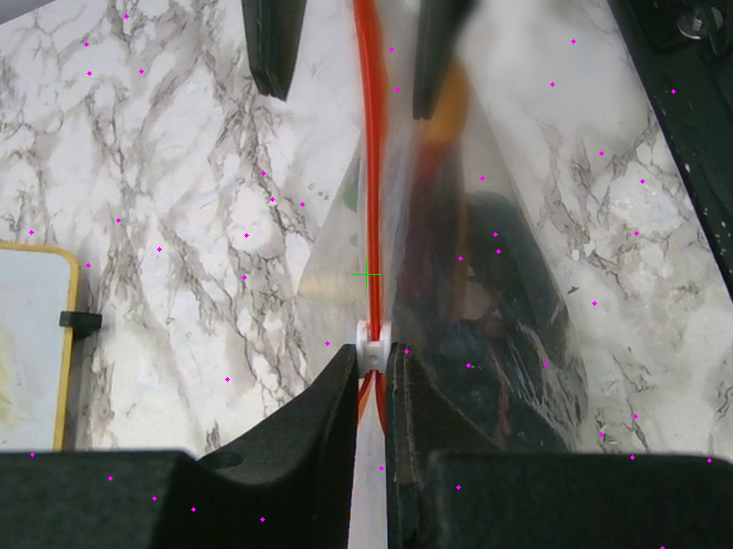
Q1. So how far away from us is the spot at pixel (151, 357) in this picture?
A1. about 0.469 m

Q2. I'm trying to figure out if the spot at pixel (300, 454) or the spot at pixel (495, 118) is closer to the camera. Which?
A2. the spot at pixel (300, 454)

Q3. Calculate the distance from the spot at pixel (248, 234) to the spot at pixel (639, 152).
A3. about 0.316 m

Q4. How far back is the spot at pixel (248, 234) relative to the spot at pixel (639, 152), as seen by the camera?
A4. about 0.093 m

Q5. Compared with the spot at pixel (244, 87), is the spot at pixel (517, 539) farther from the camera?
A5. no

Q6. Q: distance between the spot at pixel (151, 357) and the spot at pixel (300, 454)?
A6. about 0.430 m

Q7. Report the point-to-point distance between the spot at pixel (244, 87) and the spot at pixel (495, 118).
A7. about 0.248 m

